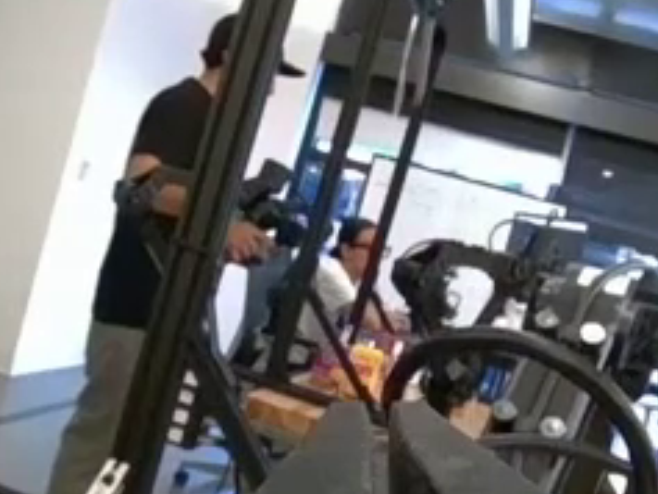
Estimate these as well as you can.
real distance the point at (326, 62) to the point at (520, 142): 1.12 m
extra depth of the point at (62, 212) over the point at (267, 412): 2.38 m
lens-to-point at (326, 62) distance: 4.42 m
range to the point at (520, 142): 4.76 m
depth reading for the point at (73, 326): 4.53 m
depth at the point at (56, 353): 4.46 m
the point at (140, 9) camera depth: 4.48 m
